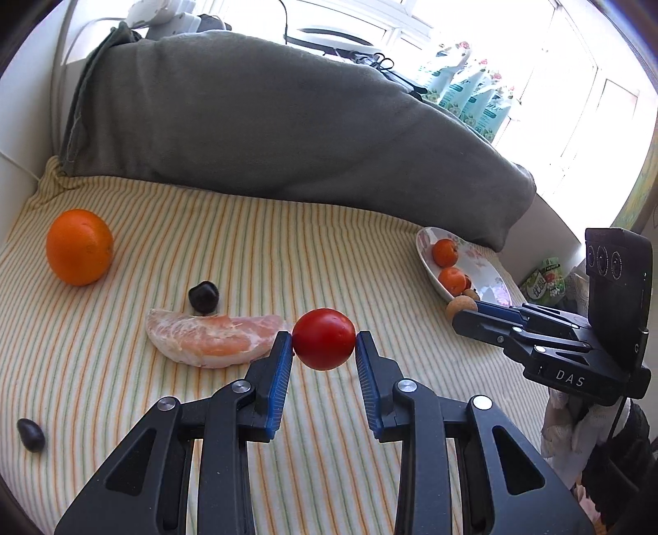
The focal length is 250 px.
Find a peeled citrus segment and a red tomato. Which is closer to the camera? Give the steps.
Peeled citrus segment: pixel (210, 342), depth: about 14.0 cm
Red tomato: pixel (324, 340), depth: about 10.9 cm
Comparison: 10.9 < 14.0
Closer to the camera: red tomato
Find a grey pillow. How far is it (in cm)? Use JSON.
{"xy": [288, 124], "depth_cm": 23.4}
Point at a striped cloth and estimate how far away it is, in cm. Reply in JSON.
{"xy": [206, 231], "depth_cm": 23.6}
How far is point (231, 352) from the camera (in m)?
0.144
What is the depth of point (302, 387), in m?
0.164
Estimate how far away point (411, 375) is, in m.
0.197
